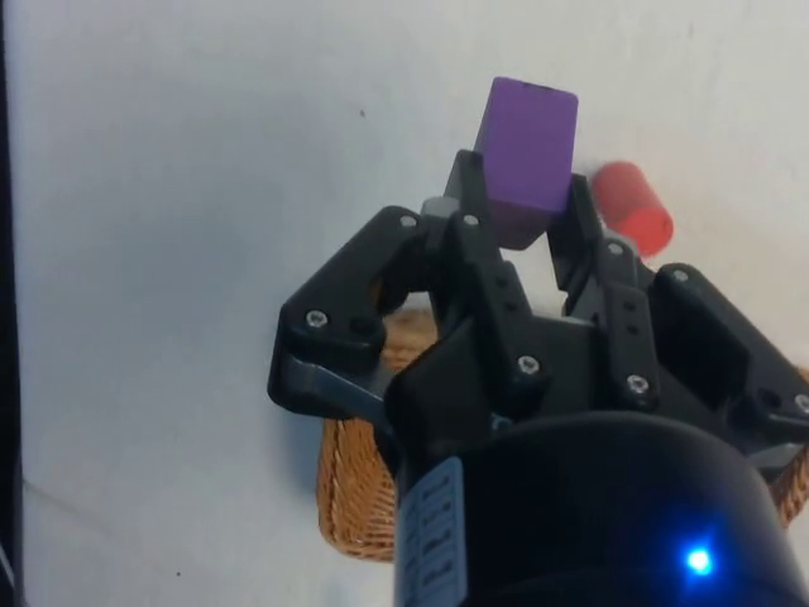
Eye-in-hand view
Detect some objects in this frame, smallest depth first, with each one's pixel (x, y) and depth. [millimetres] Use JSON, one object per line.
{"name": "red cylinder", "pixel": [627, 204], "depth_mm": 387}
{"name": "brown wicker basket", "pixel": [355, 502], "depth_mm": 514}

